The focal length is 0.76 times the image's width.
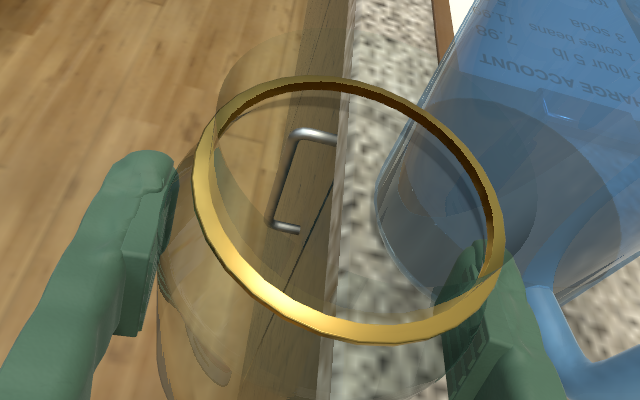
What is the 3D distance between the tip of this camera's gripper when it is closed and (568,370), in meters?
0.110

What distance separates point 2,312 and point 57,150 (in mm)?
453

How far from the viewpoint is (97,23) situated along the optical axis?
162.0cm

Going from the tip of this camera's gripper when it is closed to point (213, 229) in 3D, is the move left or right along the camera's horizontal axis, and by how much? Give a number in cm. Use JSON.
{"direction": "left", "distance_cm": 1.7}

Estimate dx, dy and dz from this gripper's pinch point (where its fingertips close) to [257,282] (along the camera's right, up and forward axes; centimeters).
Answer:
(-0.9, -0.1, -5.6)

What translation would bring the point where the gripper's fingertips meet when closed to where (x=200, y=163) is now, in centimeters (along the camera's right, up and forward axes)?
(-2.1, 1.9, -4.5)

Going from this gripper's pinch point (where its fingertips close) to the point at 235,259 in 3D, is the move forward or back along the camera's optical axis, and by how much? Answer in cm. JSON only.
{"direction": "back", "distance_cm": 5.4}

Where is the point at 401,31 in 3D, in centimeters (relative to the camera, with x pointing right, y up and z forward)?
(6.4, 13.1, 38.4)

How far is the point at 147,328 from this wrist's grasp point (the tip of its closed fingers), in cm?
106.2

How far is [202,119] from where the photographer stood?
1.491 meters

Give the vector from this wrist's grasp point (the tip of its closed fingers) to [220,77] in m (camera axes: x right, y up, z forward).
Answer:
(-0.326, 0.415, 1.485)

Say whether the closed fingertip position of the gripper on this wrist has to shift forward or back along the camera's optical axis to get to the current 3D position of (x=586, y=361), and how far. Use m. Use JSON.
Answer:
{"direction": "forward", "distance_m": 0.042}

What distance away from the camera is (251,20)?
72.61 inches

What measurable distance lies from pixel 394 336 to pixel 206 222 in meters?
0.037

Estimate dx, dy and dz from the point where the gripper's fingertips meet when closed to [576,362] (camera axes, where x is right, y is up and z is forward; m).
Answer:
(0.093, -0.046, 0.041)

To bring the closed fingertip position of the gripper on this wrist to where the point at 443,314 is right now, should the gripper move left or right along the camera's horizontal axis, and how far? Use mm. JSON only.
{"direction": "right", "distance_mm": 23}

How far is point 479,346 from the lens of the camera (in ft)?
0.342

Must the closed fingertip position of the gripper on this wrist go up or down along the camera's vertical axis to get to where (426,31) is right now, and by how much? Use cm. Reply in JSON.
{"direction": "up", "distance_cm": 14.7}

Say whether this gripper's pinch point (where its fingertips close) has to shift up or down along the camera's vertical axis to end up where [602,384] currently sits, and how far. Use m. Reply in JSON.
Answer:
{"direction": "down", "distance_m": 0.047}
